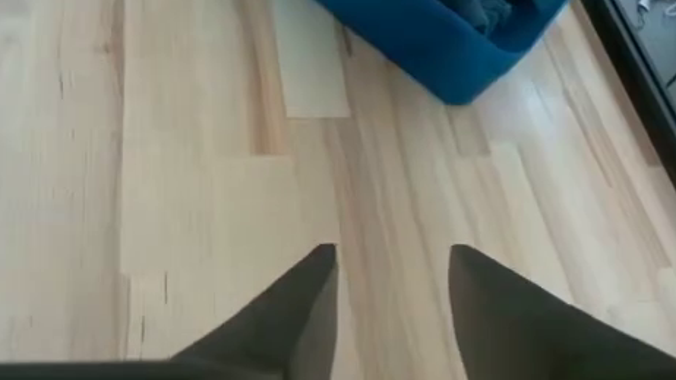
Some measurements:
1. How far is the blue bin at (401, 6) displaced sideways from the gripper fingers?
19 mm to the right or so.
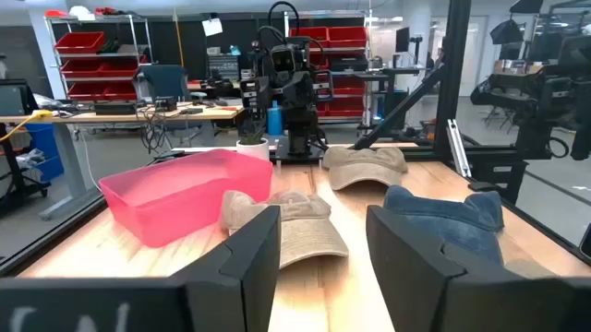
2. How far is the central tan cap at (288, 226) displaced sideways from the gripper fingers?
23 mm to the left or so.
